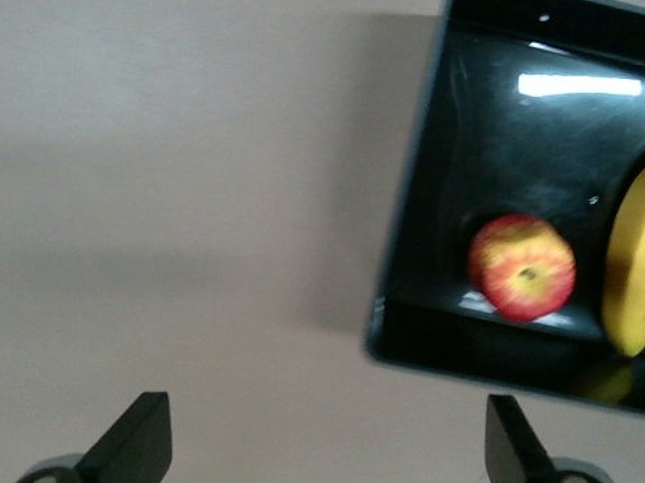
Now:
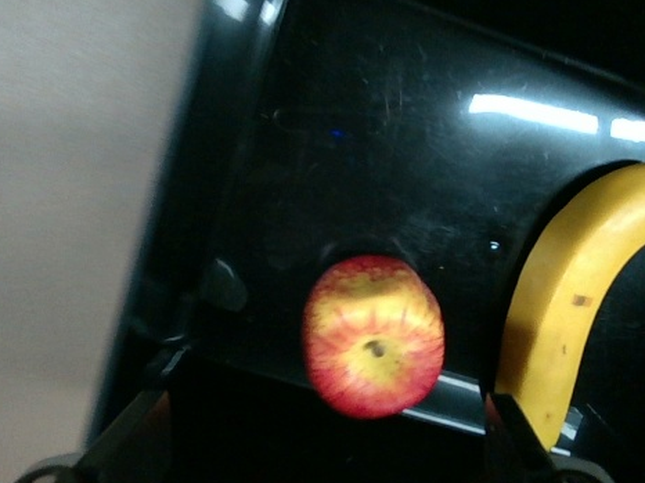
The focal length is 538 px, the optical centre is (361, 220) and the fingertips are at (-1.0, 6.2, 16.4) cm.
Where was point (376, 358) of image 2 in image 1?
[529, 280]
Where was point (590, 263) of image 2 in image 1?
out of view
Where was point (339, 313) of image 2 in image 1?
[503, 253]
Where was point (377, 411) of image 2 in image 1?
[533, 315]
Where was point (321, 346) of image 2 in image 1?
[492, 276]
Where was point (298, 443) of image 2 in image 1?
[474, 345]
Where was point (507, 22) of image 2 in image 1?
[596, 43]
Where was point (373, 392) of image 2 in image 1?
[529, 302]
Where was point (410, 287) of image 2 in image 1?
[547, 231]
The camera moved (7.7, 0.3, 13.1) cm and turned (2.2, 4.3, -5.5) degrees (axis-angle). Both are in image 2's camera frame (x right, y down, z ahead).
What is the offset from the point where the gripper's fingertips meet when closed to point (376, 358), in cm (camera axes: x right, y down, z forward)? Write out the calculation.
In image 1: (529, 280)
Lens distortion: small
With the camera's turn undone = (529, 280) rotated by (-2.2, -4.3, 5.5) degrees = (479, 313)
Shift in x = 479 − 376 = 103 px
Pixels from centre = 479 − 361 = 118 px
Depth = (focal length × move right − pixels from centre × move ahead) ÷ shift = (538 × 7.7 − 118 × 13.1) ÷ 103 = (4142.6 − 1545.8) ÷ 103 = 2596.8 ÷ 103 = 25.2 cm
Right of the camera = (x − centre x) × depth ÷ focal length = (376 − 361) × 25.2 ÷ 538 = 0.7 cm
Down from the camera = (y − centre y) × depth ÷ focal length = (358 − 220) × 25.2 ÷ 538 = 6.5 cm
Offset = (right, down, depth) − fingertips = (0.7, 6.5, 25.2) − (-1.0, 6.2, 16.4) = (1.7, 0.3, 8.8) cm
Between the fingers? no
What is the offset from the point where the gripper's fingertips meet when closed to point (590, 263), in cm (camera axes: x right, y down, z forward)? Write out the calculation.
In image 1: out of view, so can't triangulate
Estimated depth ≈ 26.4 cm
Right of the camera = (x − centre x) × depth ÷ focal length = (590 − 361) × 26.4 ÷ 538 = 11.2 cm
Down from the camera = (y − centre y) × depth ÷ focal length = (263 − 220) × 26.4 ÷ 538 = 2.1 cm
Offset = (right, down, depth) − fingertips = (11.2, 2.1, 26.4) − (-1.0, 6.2, 16.4) = (12.2, -4.1, 10.0) cm
Between the fingers? no
